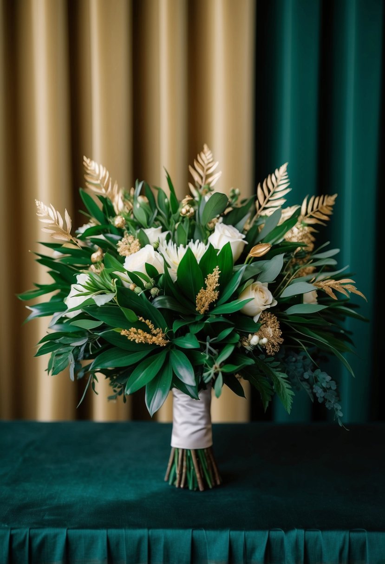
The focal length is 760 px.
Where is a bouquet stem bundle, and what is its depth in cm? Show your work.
Position in the image: (192, 469)
Edges: (167, 465), (219, 473)
Span in pixels = √((219 − 167)² + (473 − 465)²) = 53 px
Real span ≈ 7.2 cm
Depth = focal length × real span ÷ span in pixels = 760 × 7.2 ÷ 53 = 103.2 cm
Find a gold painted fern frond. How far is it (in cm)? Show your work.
Position in the image: (104, 184)
Edges: (83, 157), (126, 211)
Span in pixels = √((126 − 83)² + (211 − 157)²) = 69 px
Real span ≈ 10.1 cm
Depth = focal length × real span ÷ span in pixels = 760 × 10.1 ÷ 69 = 111.2 cm
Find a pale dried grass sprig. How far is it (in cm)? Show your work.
Position in the image: (208, 291)
Edges: (199, 313), (218, 267)
Span in pixels = √((218 − 199)² + (313 − 267)²) = 50 px
Real span ≈ 6.0 cm
Depth = focal length × real span ÷ span in pixels = 760 × 6.0 ÷ 50 = 91.2 cm
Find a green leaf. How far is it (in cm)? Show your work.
Position in the image: (159, 389)
Edges: (149, 413), (169, 362)
Span in pixels = √((169 − 149)² + (413 − 362)²) = 55 px
Real span ≈ 6.6 cm
Depth = focal length × real span ÷ span in pixels = 760 × 6.6 ÷ 55 = 91.2 cm
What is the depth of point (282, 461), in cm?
113.5
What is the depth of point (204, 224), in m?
1.01
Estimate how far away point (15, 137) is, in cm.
146.7
